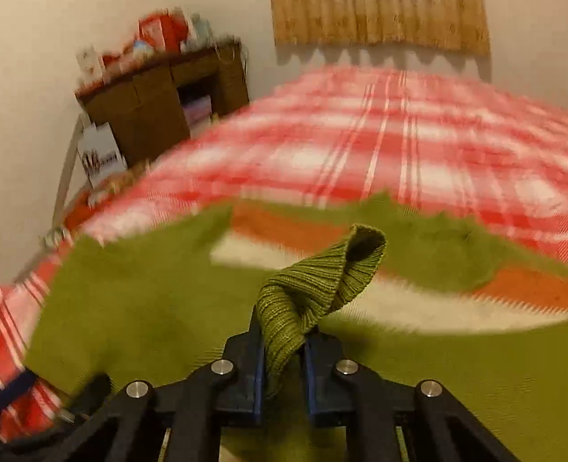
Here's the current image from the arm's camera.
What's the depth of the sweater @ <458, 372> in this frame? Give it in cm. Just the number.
12.2
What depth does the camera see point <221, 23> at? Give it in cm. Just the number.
171.9
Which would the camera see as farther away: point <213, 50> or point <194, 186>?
point <213, 50>
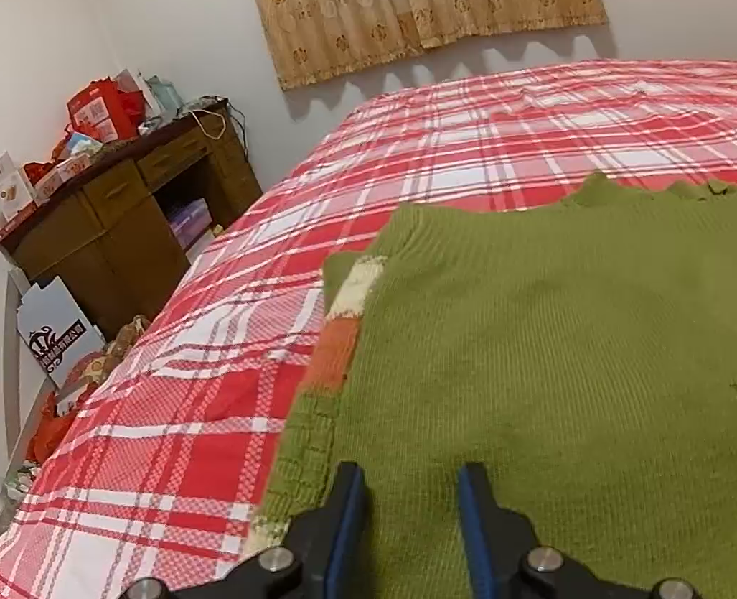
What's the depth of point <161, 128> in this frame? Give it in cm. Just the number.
153.4
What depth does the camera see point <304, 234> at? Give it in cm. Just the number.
34.3
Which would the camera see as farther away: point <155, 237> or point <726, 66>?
point <155, 237>
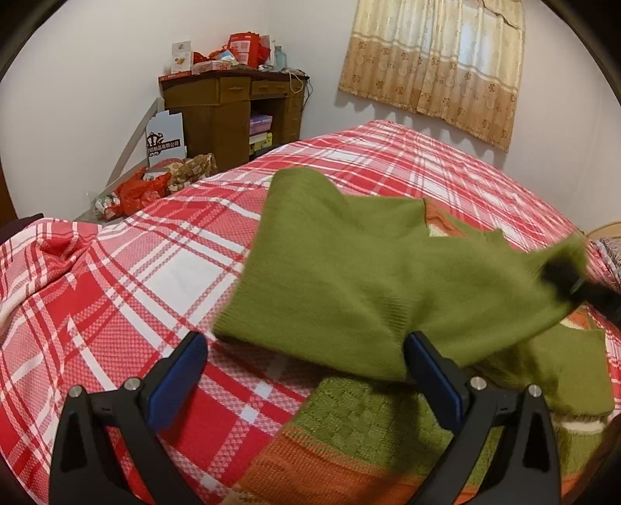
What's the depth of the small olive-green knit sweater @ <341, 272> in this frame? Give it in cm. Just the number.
11.8
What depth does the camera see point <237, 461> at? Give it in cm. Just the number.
7.2
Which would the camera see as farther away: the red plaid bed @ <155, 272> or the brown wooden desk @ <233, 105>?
brown wooden desk
